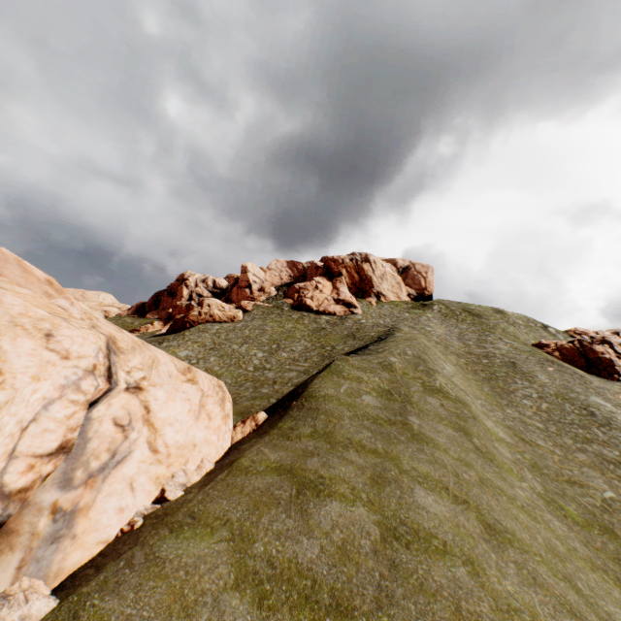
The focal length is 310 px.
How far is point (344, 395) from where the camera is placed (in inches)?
747

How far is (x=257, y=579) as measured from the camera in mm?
8039

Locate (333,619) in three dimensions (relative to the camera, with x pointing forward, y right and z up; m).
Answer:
(7.27, 0.53, -7.24)

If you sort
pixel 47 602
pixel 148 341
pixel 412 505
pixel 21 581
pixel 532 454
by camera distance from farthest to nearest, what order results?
pixel 148 341, pixel 532 454, pixel 412 505, pixel 21 581, pixel 47 602

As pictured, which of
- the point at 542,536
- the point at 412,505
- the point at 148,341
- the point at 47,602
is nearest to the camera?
the point at 47,602

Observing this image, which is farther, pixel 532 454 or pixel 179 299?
pixel 179 299

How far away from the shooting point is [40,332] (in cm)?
842

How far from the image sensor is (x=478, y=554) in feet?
31.3

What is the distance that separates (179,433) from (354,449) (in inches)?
300

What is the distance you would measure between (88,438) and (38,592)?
3681 mm

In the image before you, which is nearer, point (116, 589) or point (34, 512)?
point (116, 589)

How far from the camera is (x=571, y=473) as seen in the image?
722 inches

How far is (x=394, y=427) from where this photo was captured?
16.1 m

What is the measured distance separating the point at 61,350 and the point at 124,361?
341 cm

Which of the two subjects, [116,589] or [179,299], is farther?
[179,299]

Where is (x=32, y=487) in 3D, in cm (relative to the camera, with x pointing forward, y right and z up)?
(727, -651, -414)

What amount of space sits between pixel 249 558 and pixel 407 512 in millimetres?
5310

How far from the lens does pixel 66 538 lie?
877 cm

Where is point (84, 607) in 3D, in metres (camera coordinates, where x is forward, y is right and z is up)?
(7.02, -5.10, -6.72)

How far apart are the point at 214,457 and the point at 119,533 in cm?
541

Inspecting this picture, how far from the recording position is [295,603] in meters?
7.59

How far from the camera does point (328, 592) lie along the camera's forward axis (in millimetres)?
7805

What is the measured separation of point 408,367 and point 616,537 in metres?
13.0
